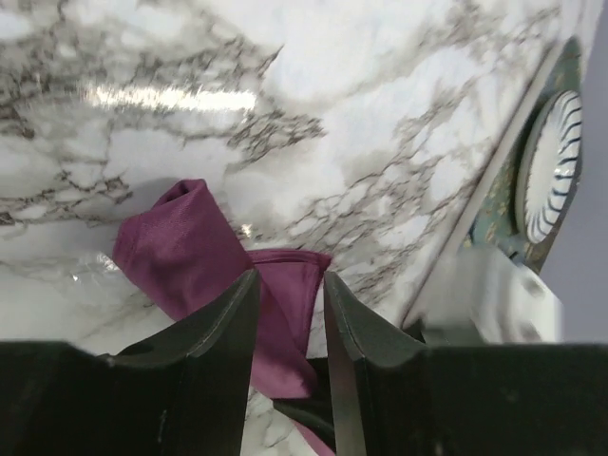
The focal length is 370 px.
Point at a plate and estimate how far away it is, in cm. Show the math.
Pixel: (552, 151)
Opposite edges: (531, 241), (565, 91)
Size in the image = √((565 - 531)² + (241 - 91)²) = 154 px
Real size ≈ 19.2 cm
Depth = focal length · real size / size in the image = 370 · 19.2 / 154 = 46.1 cm
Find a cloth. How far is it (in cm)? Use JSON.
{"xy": [180, 251], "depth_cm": 18.0}
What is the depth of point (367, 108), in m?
0.255
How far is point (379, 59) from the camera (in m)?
0.252
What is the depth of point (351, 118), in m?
0.248
